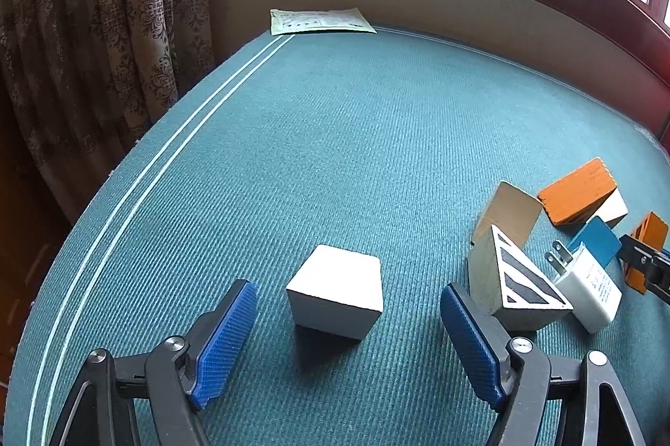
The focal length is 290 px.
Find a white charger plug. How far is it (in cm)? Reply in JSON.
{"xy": [589, 293], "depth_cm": 10.9}
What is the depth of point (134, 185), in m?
0.153
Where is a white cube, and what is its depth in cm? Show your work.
Pixel: (335, 281)
Edge pixels: (289, 281), (383, 303)
Span in pixels = √((383 - 289)² + (303 - 281)²) = 97 px
Physical span ≈ 3.2 cm
Depth = focal length · physical span / span in pixels = 290 · 3.2 / 97 = 9.6 cm
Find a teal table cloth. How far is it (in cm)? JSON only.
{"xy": [370, 150], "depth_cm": 19.2}
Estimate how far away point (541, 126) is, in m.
0.250
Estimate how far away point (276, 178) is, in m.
0.168
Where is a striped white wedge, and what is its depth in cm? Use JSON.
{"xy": [520, 283], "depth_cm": 10.2}
